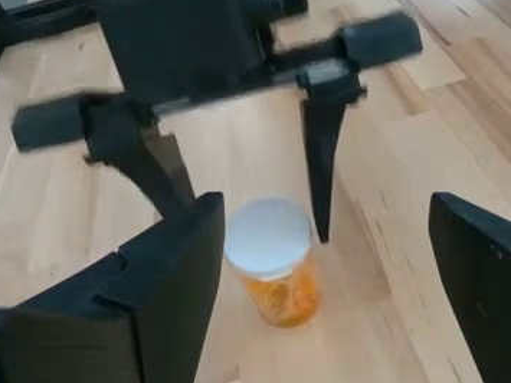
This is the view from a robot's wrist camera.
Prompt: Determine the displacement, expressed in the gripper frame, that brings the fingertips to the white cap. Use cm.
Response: left by 2.2, down by 7.5, forward by 9.9

